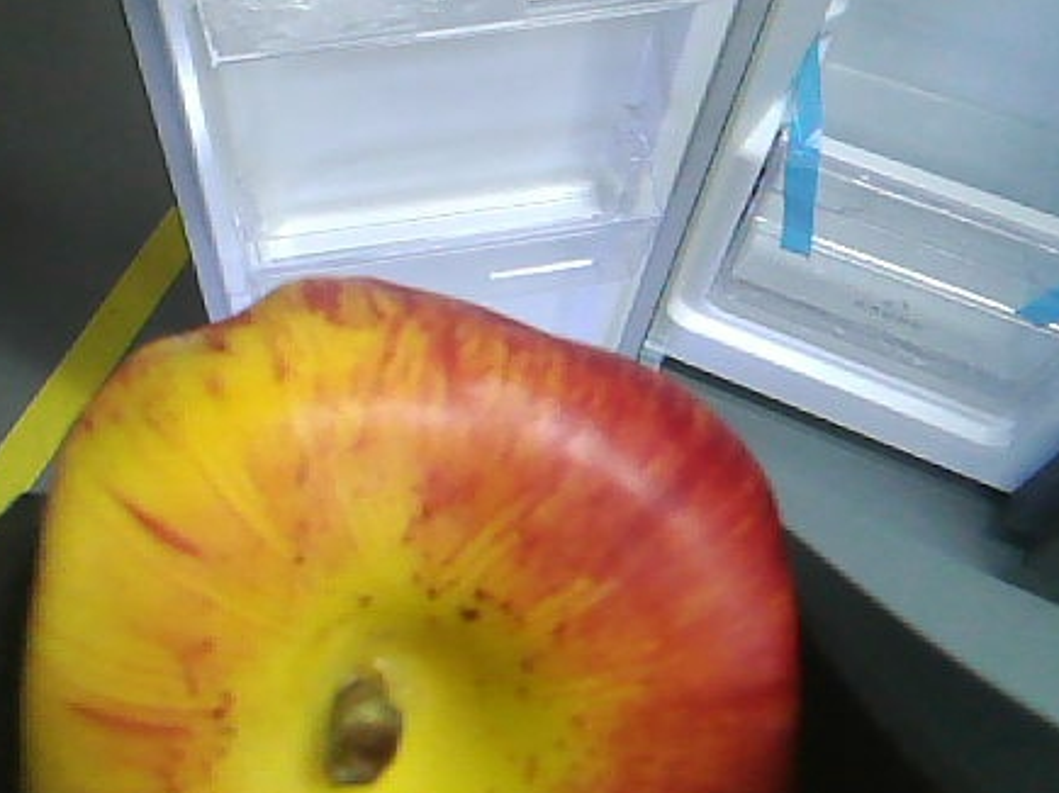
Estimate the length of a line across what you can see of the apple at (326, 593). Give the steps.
True size ≈ 6.0 cm
Edges: (35, 593), (792, 593)
Size in the image = 792 - 35 = 757 px
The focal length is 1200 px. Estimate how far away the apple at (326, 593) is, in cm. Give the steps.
Distance from the camera = focal length × true size / size in the image = 1200 × 6.0 / 757 = 9.5 cm
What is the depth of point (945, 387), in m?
1.157
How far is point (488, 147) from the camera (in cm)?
82.1
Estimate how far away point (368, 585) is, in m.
0.095
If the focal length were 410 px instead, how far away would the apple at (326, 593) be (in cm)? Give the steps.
Distance from the camera = focal length × true size / size in the image = 410 × 6.0 / 757 = 3.2 cm
